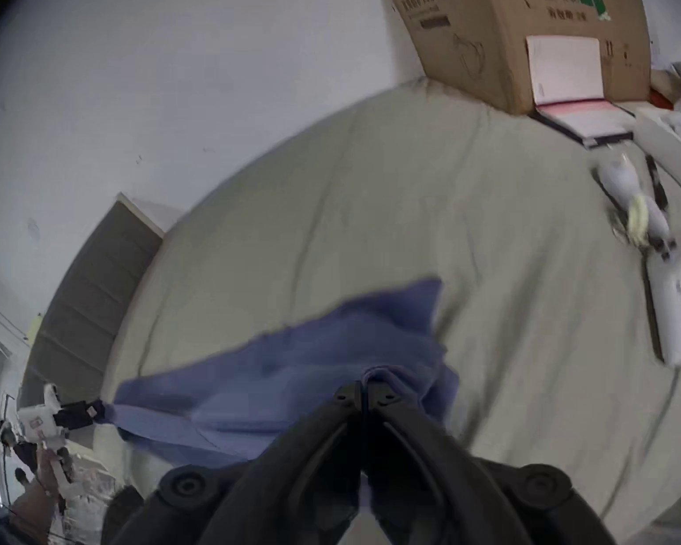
[request] how far between the spot at pixel (x=527, y=461) and the spot at pixel (x=506, y=116)
1) 36 centimeters 2) 53 centimeters 3) 77 centimeters
[reply] 2) 53 centimeters
[request] Given the spot at pixel (x=394, y=68) and the spot at pixel (x=527, y=461), return the one farther from the camera.
1) the spot at pixel (x=527, y=461) 2) the spot at pixel (x=394, y=68)
[reply] 2) the spot at pixel (x=394, y=68)
[request] Give me the range from the camera to the spot at pixel (x=194, y=375).
1) 33 centimeters 2) 22 centimeters
[reply] 1) 33 centimeters
[request] Tell me which of the spot at pixel (x=285, y=89) and the spot at pixel (x=506, y=116) is more distant from the lens.
1) the spot at pixel (x=285, y=89) 2) the spot at pixel (x=506, y=116)
[reply] 1) the spot at pixel (x=285, y=89)
[request] Is the spot at pixel (x=474, y=113) less than 17 centimeters from the camera?
1) No 2) Yes
[reply] 1) No
[request] How far is the spot at pixel (x=373, y=294) from me, looking through this camera?
1) 26 centimeters 2) 14 centimeters 3) 48 centimeters
[reply] 1) 26 centimeters
